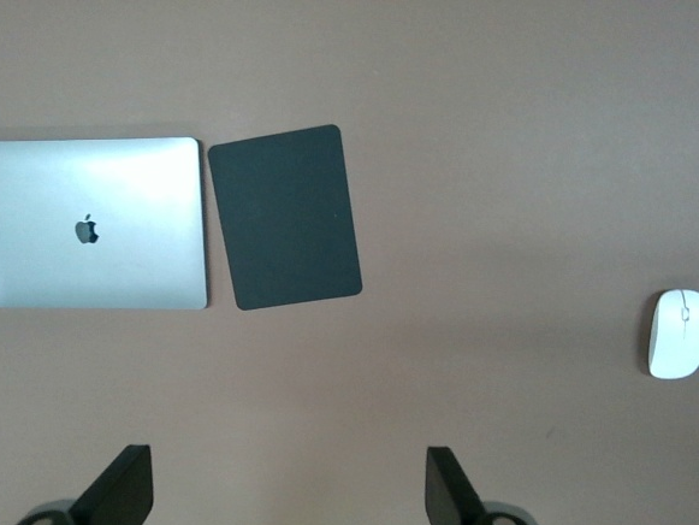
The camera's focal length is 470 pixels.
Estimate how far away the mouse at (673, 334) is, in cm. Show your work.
Real size ≈ 11.2 cm
Opposite edges: (673, 289), (673, 378)
Size in the image = 378 - 289 = 89 px
Depth = focal length * real size / size in the image = 470 * 11.2 / 89 = 59.1 cm
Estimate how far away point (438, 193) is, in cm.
56.0
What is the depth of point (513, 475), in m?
0.629
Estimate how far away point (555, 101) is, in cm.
53.1
